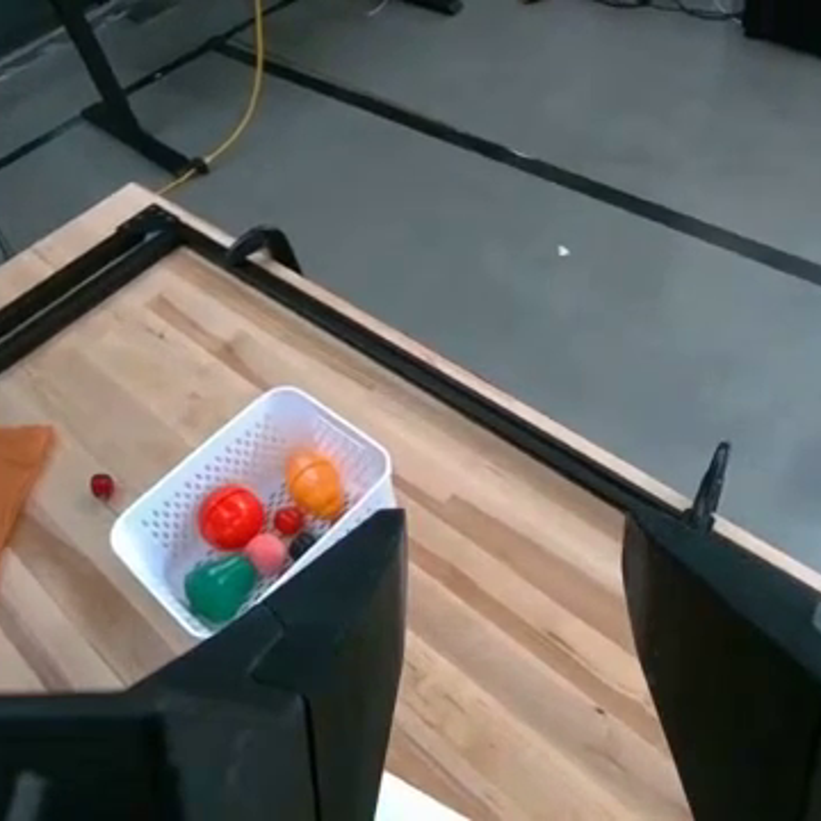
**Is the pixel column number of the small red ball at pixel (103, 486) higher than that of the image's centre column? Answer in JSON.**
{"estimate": "no"}

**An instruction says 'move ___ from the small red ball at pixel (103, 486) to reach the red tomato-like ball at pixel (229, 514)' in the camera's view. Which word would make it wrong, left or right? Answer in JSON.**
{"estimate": "left"}

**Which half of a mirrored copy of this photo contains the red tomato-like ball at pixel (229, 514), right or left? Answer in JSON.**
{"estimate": "right"}

